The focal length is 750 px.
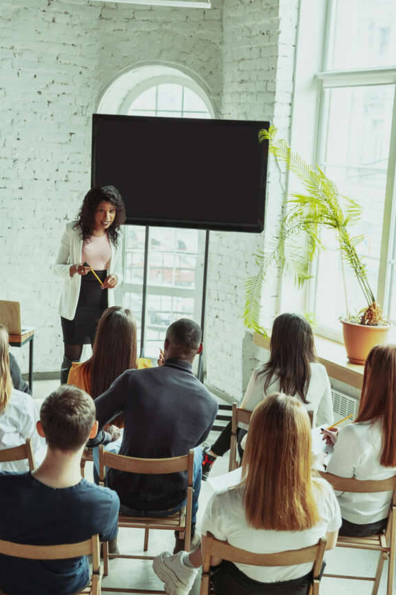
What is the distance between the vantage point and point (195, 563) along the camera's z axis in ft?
8.70

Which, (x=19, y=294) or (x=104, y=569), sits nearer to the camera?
(x=104, y=569)

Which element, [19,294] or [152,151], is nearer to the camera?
[152,151]

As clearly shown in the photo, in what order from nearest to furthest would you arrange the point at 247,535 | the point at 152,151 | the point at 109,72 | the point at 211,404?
the point at 247,535 < the point at 211,404 < the point at 152,151 < the point at 109,72

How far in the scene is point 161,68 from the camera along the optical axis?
6.23m

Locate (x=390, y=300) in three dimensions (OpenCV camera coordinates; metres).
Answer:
(1.30, 0.02, 5.10)

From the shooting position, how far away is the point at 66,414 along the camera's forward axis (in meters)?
2.33

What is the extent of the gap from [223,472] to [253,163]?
6.48ft

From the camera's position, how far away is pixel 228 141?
4.81 metres

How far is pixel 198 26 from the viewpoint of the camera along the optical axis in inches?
236

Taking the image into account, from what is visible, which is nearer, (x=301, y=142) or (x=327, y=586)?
(x=327, y=586)

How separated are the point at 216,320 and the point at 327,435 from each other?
3010mm

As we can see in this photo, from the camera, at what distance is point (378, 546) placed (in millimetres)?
3032

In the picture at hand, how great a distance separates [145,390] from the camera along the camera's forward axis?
3076mm

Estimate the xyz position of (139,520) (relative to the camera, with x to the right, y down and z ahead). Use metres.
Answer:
(-0.24, 0.92, 3.08)

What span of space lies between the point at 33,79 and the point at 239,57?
1639 millimetres

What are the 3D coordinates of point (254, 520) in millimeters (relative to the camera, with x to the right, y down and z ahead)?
(175, 687, 2313)

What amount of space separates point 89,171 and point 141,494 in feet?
12.2

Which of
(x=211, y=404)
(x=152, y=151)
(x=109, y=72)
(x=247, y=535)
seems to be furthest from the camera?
(x=109, y=72)

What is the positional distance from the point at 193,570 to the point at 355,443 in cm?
78

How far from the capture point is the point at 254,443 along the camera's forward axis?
2346 millimetres

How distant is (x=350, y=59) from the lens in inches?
214

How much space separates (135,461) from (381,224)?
295 centimetres
